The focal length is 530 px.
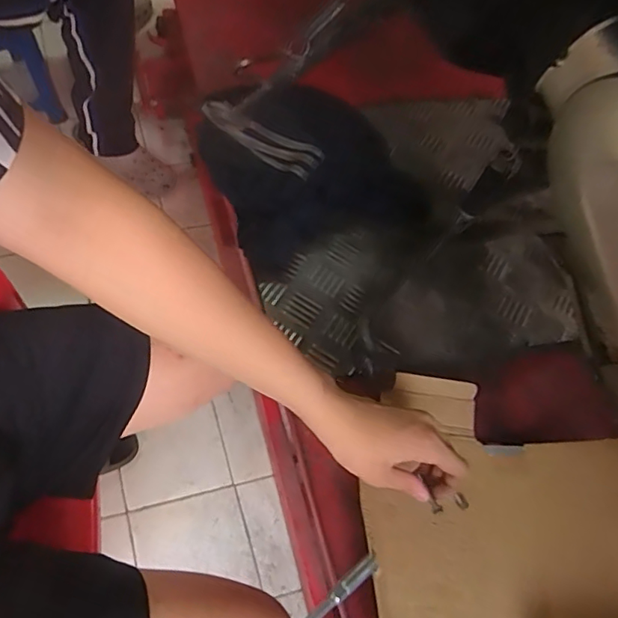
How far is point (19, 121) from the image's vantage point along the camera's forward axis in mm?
271

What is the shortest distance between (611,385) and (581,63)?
243 millimetres

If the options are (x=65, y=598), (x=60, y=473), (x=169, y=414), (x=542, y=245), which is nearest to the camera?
(x=65, y=598)

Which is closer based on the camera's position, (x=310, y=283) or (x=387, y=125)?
(x=310, y=283)

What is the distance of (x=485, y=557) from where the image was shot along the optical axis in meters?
0.500

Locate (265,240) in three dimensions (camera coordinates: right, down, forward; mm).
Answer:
(-54, -78, 626)

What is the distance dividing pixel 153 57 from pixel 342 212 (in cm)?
88.6

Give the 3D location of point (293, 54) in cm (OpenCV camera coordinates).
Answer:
(-1.8, -23.1, 50.9)

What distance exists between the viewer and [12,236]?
0.302m

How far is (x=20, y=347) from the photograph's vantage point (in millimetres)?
480

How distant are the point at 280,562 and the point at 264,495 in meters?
0.114

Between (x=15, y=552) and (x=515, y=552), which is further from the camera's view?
(x=515, y=552)

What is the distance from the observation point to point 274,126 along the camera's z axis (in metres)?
0.652

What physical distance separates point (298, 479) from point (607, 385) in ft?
1.806

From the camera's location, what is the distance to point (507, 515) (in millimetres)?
513

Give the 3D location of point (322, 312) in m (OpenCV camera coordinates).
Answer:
(0.011, 0.006, 0.604)

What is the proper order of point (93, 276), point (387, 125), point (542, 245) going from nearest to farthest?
point (93, 276)
point (542, 245)
point (387, 125)

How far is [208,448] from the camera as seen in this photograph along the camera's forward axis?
955 mm

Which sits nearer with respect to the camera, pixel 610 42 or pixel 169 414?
pixel 610 42

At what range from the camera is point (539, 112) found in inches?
20.53

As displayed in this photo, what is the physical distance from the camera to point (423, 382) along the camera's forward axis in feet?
1.839

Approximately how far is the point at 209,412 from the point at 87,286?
26.72 inches

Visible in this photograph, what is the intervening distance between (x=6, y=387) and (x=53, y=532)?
0.574 feet
